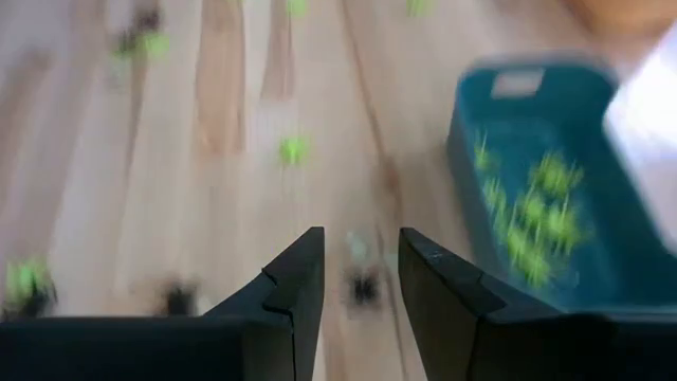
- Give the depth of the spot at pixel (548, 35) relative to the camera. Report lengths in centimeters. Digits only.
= 31.0
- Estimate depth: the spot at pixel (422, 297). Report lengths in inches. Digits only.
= 3.4
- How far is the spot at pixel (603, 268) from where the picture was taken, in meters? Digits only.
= 0.209
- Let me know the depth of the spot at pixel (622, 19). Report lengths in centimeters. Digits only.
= 29.2
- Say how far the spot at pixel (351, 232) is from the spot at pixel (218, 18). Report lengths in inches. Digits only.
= 9.9
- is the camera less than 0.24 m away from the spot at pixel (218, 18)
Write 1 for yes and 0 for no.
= 0
